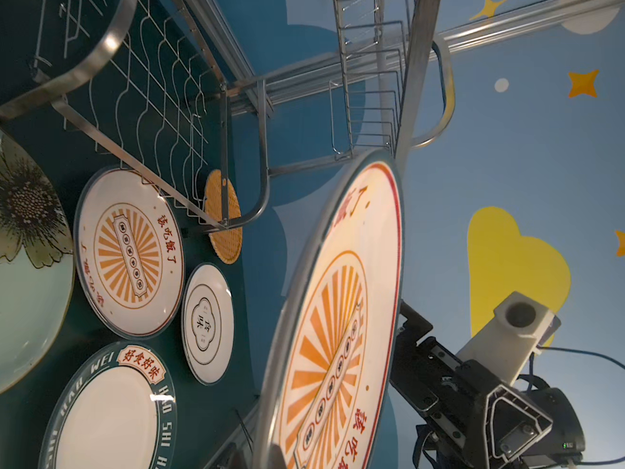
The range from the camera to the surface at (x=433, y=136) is 466 millimetres.
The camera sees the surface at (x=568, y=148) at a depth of 775 millimetres.
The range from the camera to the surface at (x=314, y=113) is 853 millimetres.
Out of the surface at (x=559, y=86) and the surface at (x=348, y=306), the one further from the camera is the surface at (x=559, y=86).
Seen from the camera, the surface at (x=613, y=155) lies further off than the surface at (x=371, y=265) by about 601 millimetres.
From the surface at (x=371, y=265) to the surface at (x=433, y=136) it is 351 millimetres.
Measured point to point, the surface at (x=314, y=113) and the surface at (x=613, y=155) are 588 millimetres apart.
